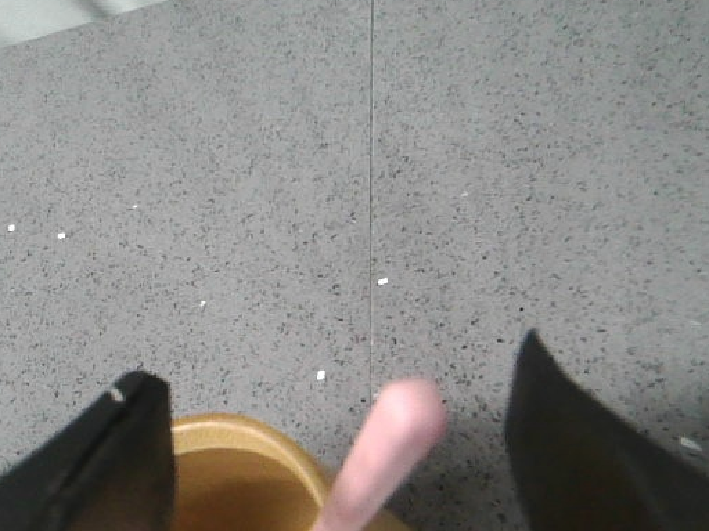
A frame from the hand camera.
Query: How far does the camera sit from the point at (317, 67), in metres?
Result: 0.433
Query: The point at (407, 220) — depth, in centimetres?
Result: 35.5
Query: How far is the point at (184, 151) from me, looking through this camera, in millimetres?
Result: 434
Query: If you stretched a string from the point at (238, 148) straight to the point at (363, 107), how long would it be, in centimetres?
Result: 8.2
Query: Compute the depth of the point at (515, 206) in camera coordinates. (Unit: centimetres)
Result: 33.9
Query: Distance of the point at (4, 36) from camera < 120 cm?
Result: yes
